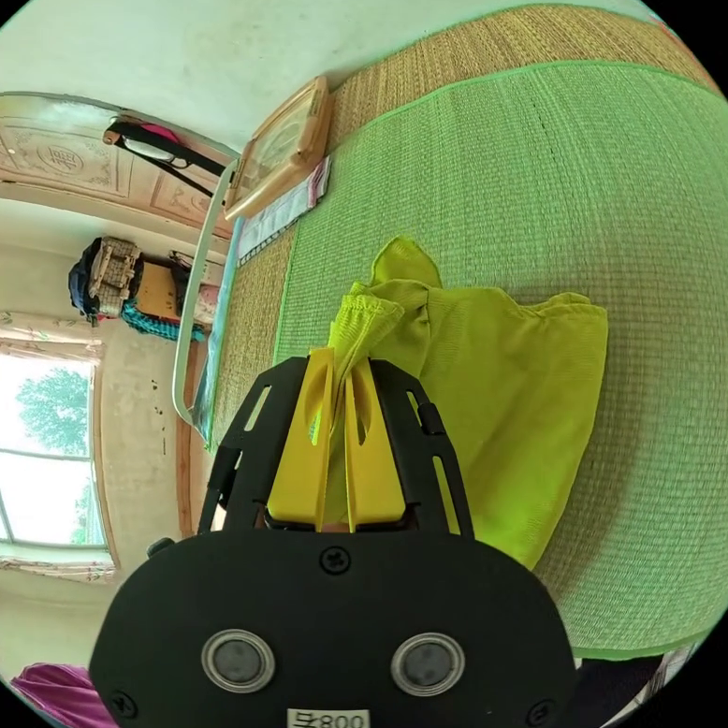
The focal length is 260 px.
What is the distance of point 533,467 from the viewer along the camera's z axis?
0.190 meters

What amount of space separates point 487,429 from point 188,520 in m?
3.436

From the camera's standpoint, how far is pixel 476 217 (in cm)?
25.4

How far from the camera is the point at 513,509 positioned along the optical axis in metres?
0.192

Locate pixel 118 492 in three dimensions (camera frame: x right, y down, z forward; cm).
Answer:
(-247.8, 137.6, 171.5)

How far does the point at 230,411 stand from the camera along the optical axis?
54.9 cm

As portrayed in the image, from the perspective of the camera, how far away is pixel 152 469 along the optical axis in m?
2.065

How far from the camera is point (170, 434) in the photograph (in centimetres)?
224.4

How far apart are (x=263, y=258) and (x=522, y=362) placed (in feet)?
1.812

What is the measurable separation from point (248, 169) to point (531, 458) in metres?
0.860

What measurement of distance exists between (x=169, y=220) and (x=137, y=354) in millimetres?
1433

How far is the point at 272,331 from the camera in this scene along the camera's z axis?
18.89 inches

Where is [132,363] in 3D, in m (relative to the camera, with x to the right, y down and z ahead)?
(-2.200, 0.008, 1.865)

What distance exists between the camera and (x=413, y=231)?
12.05 inches

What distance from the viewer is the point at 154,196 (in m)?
0.941

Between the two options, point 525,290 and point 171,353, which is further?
point 171,353

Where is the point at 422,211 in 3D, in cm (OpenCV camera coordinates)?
(8.0, -19.3, 29.8)

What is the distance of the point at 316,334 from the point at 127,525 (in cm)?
331.8

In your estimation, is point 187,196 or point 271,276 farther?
point 187,196

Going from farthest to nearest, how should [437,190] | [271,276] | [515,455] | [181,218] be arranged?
[181,218] → [271,276] → [437,190] → [515,455]

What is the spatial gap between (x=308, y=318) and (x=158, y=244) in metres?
1.814

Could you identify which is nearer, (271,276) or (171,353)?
(271,276)

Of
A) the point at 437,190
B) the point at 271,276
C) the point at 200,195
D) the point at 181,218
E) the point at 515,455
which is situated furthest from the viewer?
the point at 181,218
